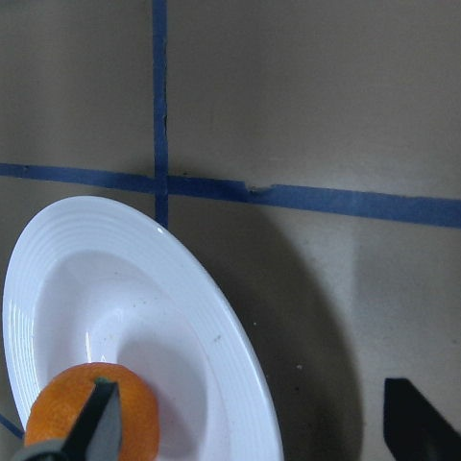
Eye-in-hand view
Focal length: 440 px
Input: Where, left or right, would the round plate @ x=104, y=287 be in a left-right mirrored copy of the picture?
Output: Right.
Input: If an object at the centre and the orange @ x=57, y=407 were listed from right to left, would the orange @ x=57, y=407 be listed before or after the centre object?
Output: After.
